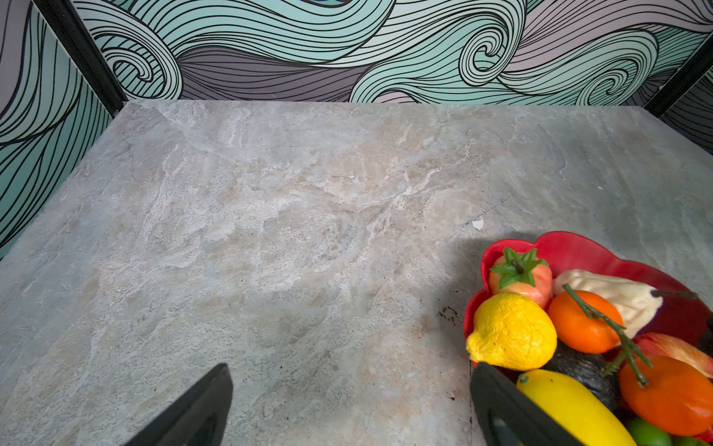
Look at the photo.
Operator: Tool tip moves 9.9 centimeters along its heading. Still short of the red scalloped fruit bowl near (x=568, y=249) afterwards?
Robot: yes
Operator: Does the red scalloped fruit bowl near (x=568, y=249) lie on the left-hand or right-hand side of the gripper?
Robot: From what I can see, right.
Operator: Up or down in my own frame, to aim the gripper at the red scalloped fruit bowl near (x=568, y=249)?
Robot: Shift down.
